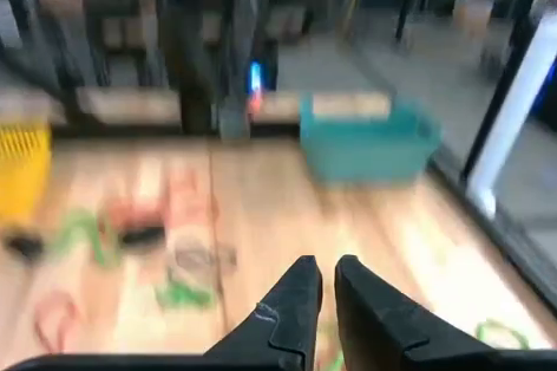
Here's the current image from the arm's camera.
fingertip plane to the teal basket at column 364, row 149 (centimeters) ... 43.5
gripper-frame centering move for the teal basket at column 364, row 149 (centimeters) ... right 8.4 / down 5.5
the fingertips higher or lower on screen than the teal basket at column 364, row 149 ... lower
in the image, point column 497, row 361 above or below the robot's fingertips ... below
